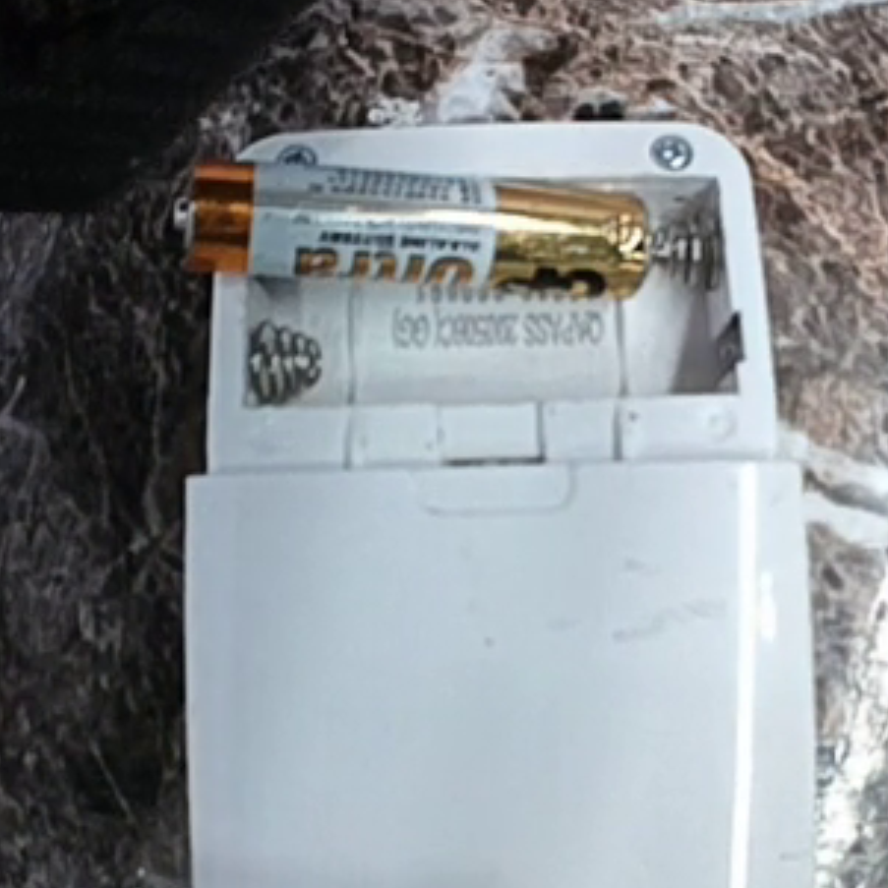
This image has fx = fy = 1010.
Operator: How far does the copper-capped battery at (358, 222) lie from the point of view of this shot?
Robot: About 85 millimeters.
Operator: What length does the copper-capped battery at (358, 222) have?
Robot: About 43 millimeters.
